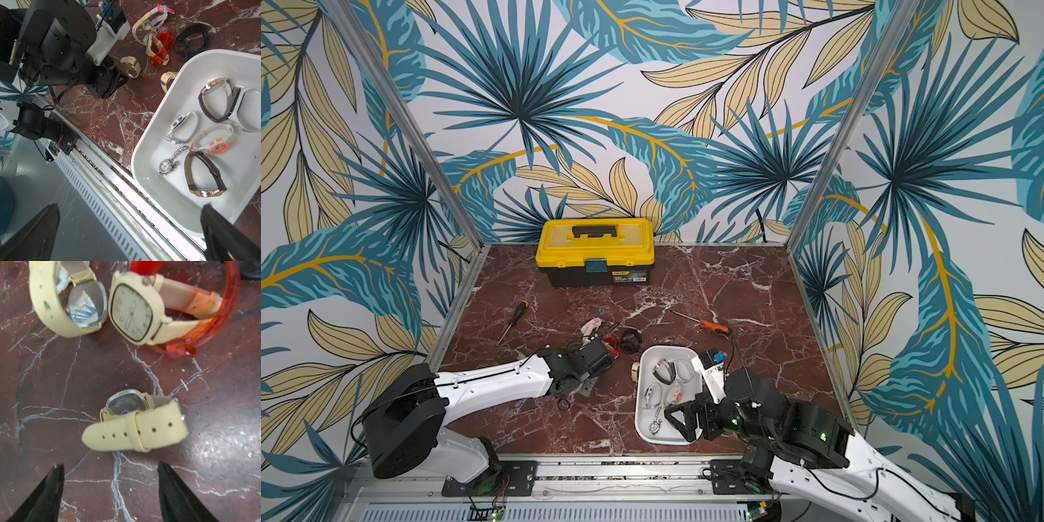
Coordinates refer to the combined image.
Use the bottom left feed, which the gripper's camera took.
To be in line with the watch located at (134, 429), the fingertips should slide 0.4 inches to the right.
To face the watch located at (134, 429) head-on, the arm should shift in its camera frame up.
